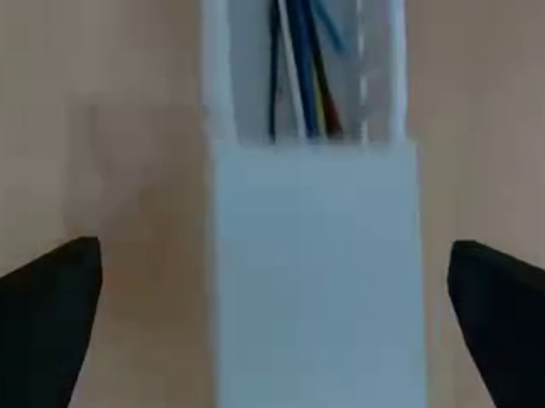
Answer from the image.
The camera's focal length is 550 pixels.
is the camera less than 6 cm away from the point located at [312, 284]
No.
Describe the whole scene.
A pale, narrow box or tray sits on a light brown, wood-like surface, with several thin, pencil-like items in its open end and a flat, pale panel covering the nearer part. Two dark gripper fingers reach in from the left and right edges. The picture is rather blurry.
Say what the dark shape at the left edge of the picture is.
It is one of the gripper's black fingers.
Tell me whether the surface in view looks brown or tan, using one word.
Yes
